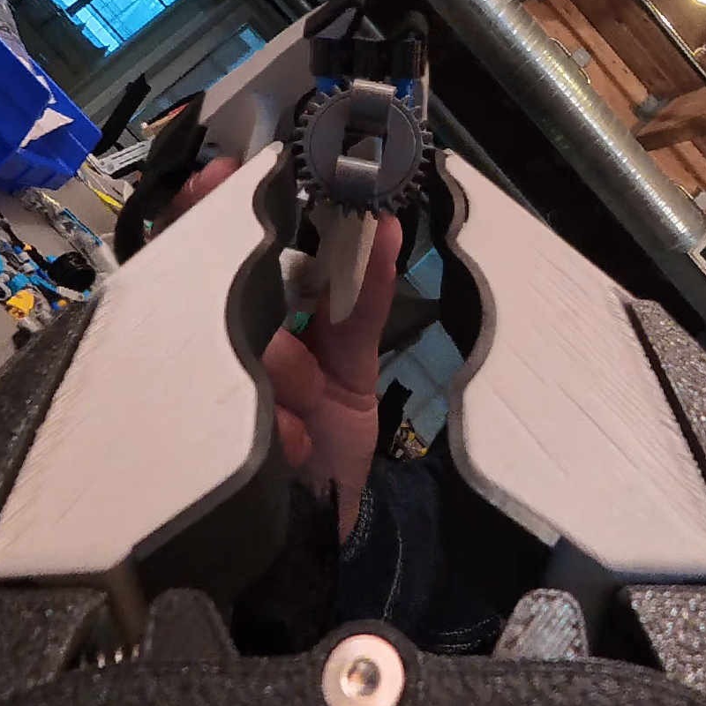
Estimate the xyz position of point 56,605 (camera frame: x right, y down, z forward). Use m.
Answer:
(-0.025, 0.020, 0.066)

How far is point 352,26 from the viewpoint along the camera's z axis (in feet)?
0.471

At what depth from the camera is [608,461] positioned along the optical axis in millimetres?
75

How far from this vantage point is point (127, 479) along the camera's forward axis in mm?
75

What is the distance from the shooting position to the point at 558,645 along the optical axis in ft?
0.204

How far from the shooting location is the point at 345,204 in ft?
0.463

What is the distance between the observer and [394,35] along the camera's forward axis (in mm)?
146

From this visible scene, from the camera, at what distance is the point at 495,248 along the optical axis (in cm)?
10.1

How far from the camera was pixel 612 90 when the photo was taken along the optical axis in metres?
4.355

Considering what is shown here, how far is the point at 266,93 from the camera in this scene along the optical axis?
0.168 m
